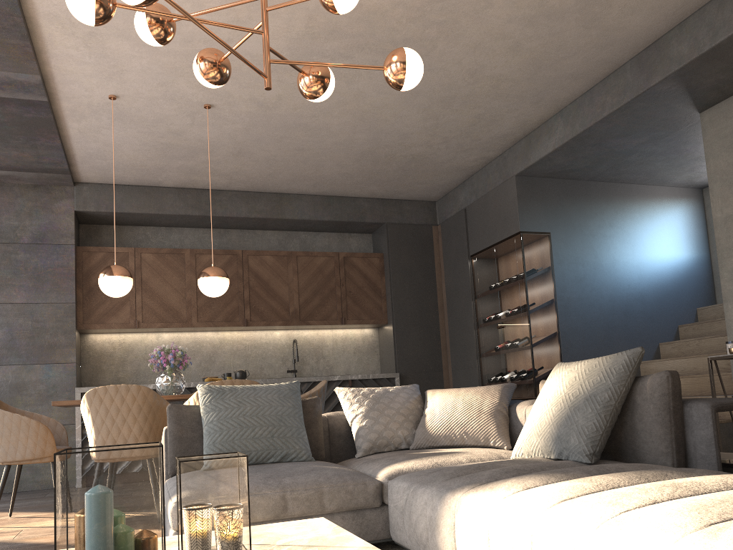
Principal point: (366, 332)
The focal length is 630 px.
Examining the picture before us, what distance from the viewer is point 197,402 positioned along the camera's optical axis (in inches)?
156

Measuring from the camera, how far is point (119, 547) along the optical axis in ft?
4.02

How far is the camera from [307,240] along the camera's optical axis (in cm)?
772

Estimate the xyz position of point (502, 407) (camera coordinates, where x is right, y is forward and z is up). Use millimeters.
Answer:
(696, 3242, -384)

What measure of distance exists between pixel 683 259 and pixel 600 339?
144 centimetres

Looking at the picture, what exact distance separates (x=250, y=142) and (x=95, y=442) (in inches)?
124

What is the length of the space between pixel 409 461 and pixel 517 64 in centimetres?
330

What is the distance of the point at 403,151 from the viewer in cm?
619

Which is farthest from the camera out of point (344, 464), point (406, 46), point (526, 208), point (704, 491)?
point (526, 208)

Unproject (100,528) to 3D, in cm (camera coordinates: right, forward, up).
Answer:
(-51, 122, -38)

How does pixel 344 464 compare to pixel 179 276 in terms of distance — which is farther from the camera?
pixel 179 276

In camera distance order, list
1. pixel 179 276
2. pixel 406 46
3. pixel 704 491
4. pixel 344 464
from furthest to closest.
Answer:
pixel 179 276, pixel 406 46, pixel 344 464, pixel 704 491

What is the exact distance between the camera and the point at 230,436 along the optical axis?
294cm

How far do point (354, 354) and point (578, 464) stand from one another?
5595 mm

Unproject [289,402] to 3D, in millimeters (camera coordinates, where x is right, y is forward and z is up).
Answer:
(-386, 3167, -346)

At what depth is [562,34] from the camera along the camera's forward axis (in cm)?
433

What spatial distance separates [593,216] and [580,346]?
4.47 ft

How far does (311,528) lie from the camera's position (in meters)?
1.66

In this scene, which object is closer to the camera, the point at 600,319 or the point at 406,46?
the point at 406,46

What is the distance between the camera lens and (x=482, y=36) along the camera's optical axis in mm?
4288

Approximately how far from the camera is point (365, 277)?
297 inches

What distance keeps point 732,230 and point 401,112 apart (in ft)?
9.03

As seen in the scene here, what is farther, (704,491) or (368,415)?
(368,415)
